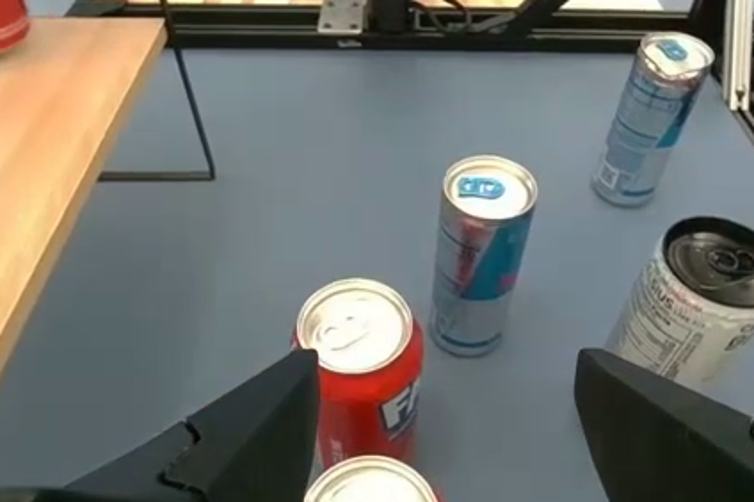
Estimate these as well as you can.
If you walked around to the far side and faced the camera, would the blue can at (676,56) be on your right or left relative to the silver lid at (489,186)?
left

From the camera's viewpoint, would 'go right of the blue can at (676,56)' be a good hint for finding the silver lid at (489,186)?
no

